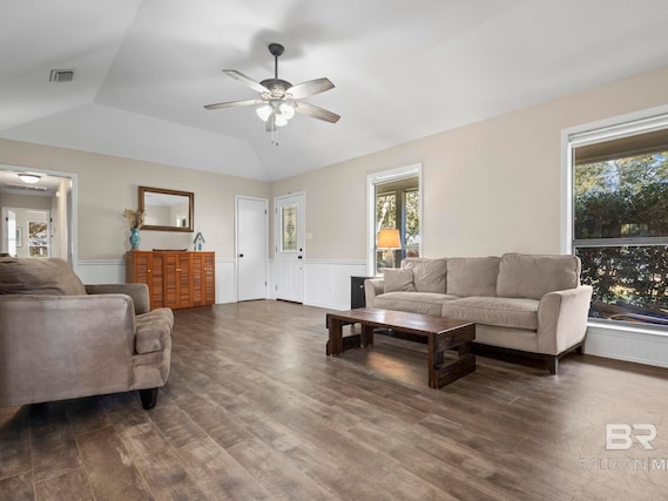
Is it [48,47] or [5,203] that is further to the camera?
[5,203]

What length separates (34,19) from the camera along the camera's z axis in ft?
7.99

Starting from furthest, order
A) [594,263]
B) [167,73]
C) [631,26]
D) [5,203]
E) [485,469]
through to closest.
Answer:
[5,203] → [167,73] → [594,263] → [631,26] → [485,469]

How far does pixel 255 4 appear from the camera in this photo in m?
2.79

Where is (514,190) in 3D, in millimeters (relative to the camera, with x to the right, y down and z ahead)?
(2025, -667, 3742)

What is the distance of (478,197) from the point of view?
4.07m

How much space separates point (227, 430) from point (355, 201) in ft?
13.8

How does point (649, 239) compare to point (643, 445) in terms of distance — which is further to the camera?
point (649, 239)

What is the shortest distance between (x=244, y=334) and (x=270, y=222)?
12.2ft

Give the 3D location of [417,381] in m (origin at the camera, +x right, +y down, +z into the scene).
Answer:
(0.62, 0.98, 2.52)

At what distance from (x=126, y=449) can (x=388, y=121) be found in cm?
433

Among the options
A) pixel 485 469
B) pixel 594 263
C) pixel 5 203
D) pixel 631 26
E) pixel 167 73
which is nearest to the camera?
pixel 485 469

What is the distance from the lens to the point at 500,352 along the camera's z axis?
3.25 m

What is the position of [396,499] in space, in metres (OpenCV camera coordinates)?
(0.24, 0.96, 1.31)

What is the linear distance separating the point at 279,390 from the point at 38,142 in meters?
5.28

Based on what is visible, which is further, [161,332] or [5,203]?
[5,203]

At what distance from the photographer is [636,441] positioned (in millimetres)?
1670

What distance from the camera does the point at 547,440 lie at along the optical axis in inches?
66.6

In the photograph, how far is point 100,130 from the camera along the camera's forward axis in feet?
17.3

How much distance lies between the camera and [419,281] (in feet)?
13.7

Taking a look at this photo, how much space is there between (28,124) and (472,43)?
574 cm

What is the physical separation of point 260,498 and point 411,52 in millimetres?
3719

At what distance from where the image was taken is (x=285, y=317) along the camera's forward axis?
5.10 meters
